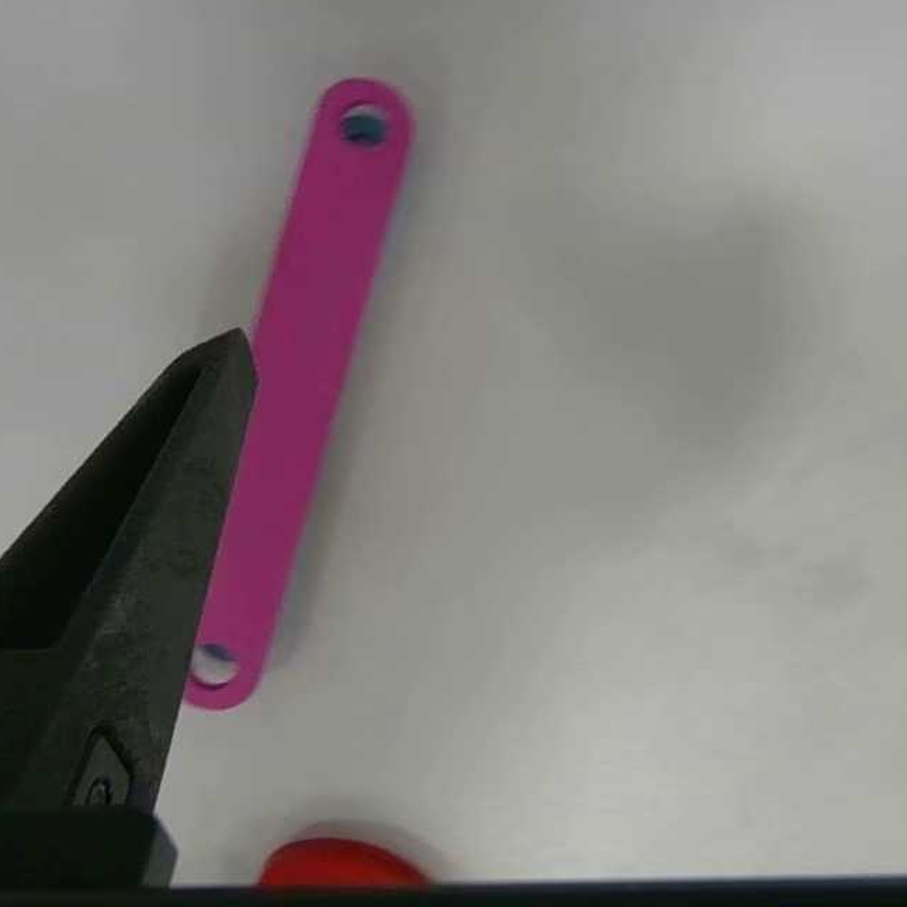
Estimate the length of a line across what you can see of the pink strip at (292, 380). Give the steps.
Real span ≈ 13.0 cm
Edge pixels: (202, 707), (375, 82)
Span in pixels = sqrt((375 - 202)^2 + (707 - 82)^2) = 649 px
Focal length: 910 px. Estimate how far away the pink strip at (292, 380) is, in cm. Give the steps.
Distance from the camera = focal length * real span / span in pixels = 910 * 13.0 / 649 = 18.2 cm
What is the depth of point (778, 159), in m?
0.200
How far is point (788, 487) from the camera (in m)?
0.203
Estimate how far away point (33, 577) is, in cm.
8.0
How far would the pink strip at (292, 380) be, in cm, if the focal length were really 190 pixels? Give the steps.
Distance from the camera = focal length * real span / span in pixels = 190 * 13.0 / 649 = 3.8 cm
